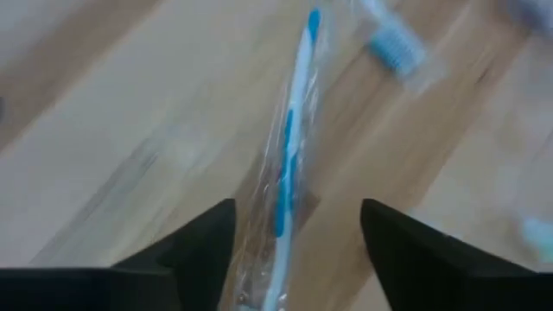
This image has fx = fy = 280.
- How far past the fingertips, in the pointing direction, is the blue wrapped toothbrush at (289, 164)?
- 1.6 inches
